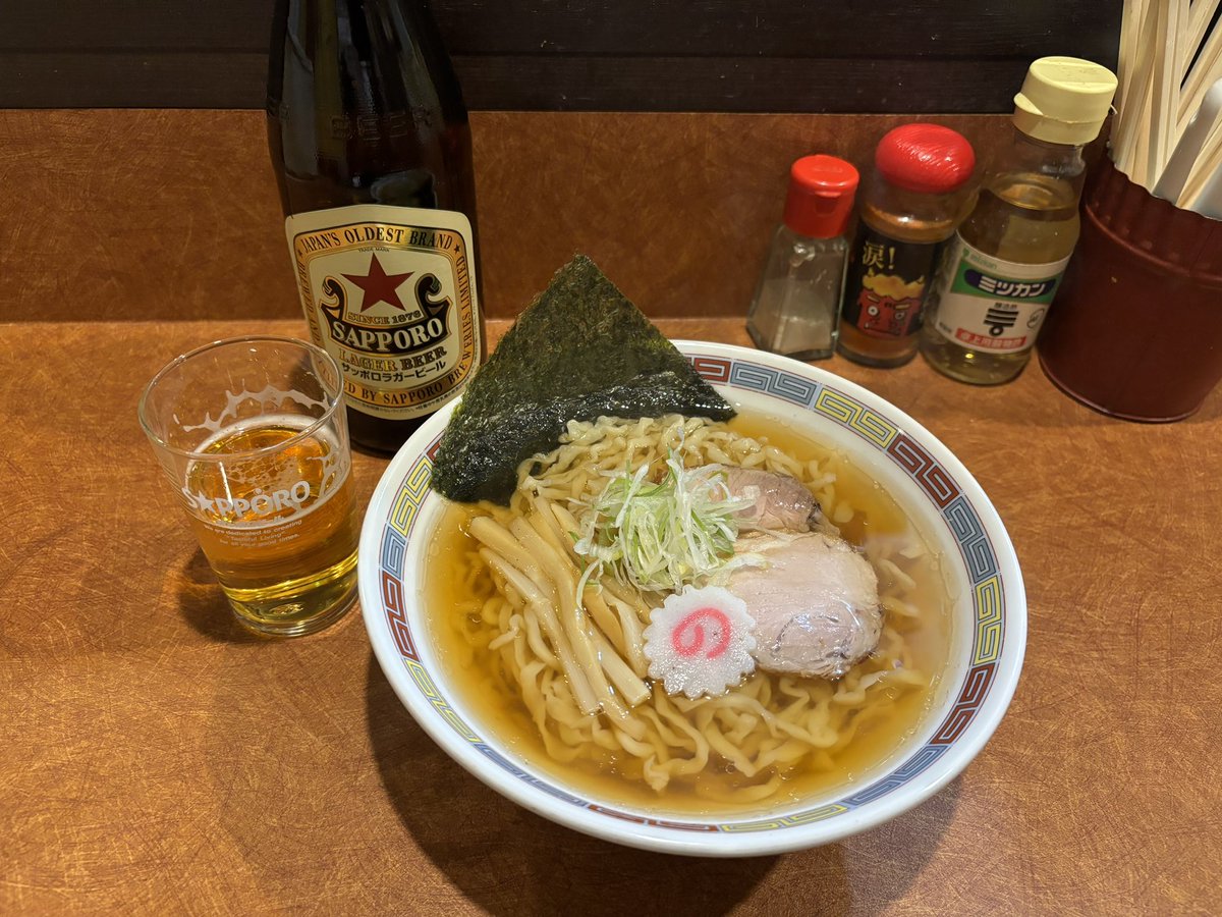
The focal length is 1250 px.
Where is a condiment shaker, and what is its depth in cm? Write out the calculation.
Position in the image: (902, 240)
Endpoints: (866, 363), (934, 126)
Apparent span = sqrt((934 - 866)**2 + (363 - 126)**2) = 247 px
Actual span ~ 9.9 cm
Depth = focal length * actual span / apparent span = 1250 * 9.9 / 247 = 50.1 cm
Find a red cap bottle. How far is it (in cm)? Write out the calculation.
Position in the image: (806, 263)
Endpoints: (786, 354), (830, 158)
Apparent span = sqrt((830 - 786)**2 + (354 - 158)**2) = 201 px
Actual span ~ 8.4 cm
Depth = focal length * actual span / apparent span = 1250 * 8.4 / 201 = 52.2 cm
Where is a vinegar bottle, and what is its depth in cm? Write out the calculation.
Position in the image: (1018, 228)
Endpoints: (959, 380), (1081, 60)
Apparent span = sqrt((1081 - 959)**2 + (380 - 60)**2) = 342 px
Actual span ~ 13.5 cm
Depth = focal length * actual span / apparent span = 1250 * 13.5 / 342 = 49.3 cm
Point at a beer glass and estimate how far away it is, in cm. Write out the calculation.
Position in the image: (262, 476)
Endpoints: (220, 341), (311, 632)
Apparent span = sqrt((311 - 220)**2 + (632 - 341)**2) = 305 px
Actual span ~ 10.2 cm
Depth = focal length * actual span / apparent span = 1250 * 10.2 / 305 = 41.8 cm
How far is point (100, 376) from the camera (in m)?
0.520
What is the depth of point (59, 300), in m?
0.532
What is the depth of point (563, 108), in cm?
48.4
